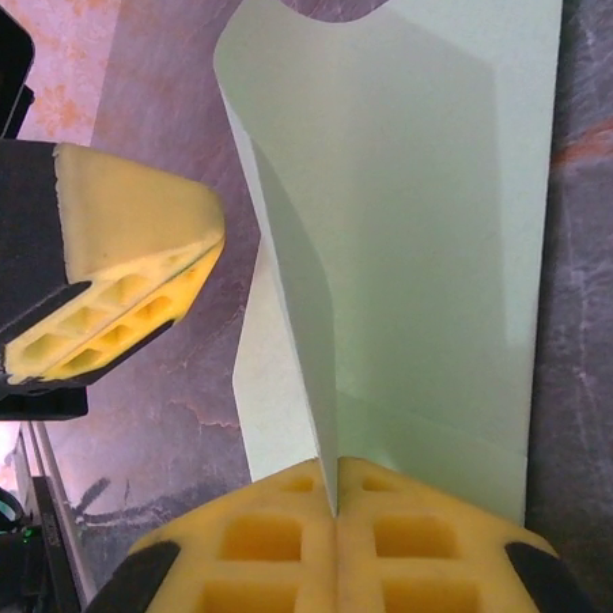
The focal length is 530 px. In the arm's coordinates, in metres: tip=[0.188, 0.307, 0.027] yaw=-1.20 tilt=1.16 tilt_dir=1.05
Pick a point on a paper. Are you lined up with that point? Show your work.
Paper: at (445, 235)
Spot straight below the gripper: (401, 483)
Error right in the picture ≈ 0.017 m
Error up in the picture ≈ 0.045 m
Picture right, in the arm's axes = (cos(yaw), sin(yaw)) = (cos(-1.20), sin(-1.20)) = (0.362, -0.932)
Picture up, in the arm's axes = (-sin(yaw), cos(yaw)) = (0.932, 0.362)
Move = error right * picture right + error up * picture up = 0.017 * (0.362, -0.932) + 0.045 * (0.932, 0.362) = (0.048, 0.000) m
Target = tip + move = (0.188, 0.307) + (0.048, 0.000) = (0.236, 0.307) m
Length of the move = sqrt(0.048^2 + 0.000^2) = 0.048 m
Lined up (within 0.02 m)? 0.048 >= 0.02, so no
